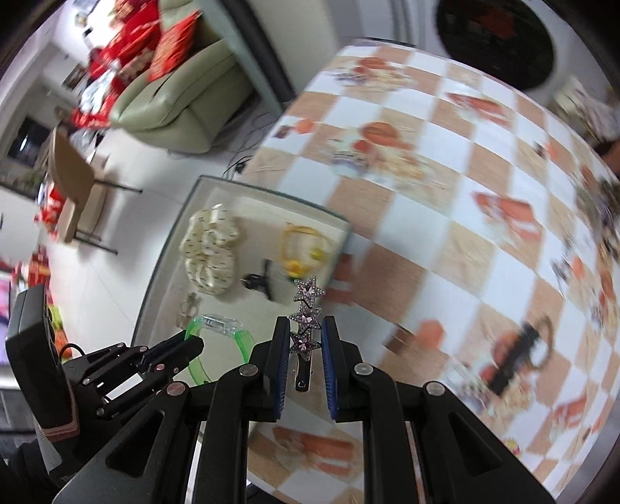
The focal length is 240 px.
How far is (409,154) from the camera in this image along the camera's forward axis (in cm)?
24.5

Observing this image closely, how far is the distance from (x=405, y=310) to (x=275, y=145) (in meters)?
0.264

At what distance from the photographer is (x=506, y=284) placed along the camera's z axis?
0.612 ft

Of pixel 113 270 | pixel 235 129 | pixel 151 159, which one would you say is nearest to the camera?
pixel 235 129

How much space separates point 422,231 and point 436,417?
21.1cm

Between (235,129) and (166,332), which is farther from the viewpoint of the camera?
(235,129)

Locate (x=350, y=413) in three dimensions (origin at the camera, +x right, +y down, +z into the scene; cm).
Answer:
(1.5, 4.8, 6.5)

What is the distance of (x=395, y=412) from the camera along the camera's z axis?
0.055 metres

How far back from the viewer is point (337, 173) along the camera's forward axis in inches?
10.49

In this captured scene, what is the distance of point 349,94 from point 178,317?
0.399 m

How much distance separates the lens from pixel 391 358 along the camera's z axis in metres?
0.211

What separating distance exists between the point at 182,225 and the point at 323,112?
251 mm

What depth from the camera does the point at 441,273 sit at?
21.3cm

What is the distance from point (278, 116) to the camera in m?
0.985

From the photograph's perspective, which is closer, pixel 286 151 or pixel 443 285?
pixel 443 285

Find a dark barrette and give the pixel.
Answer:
(515, 357)

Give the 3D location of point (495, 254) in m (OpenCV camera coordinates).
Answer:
(0.206, -0.011, 0.196)

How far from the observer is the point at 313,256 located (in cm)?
24.4

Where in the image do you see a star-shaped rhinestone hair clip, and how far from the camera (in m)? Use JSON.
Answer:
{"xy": [308, 300], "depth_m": 0.133}
